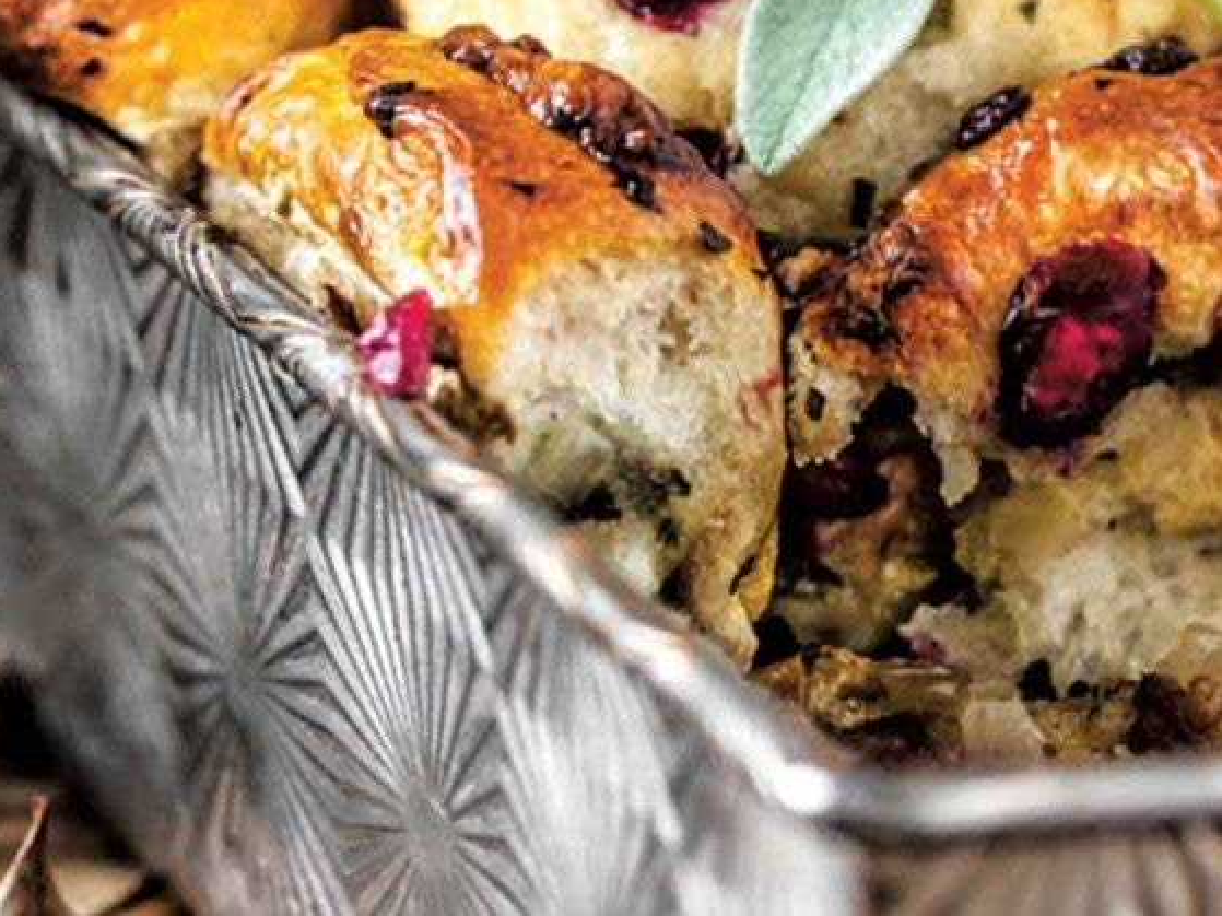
the red cranberry located at (1074, 342) measured width: 1 centimetre
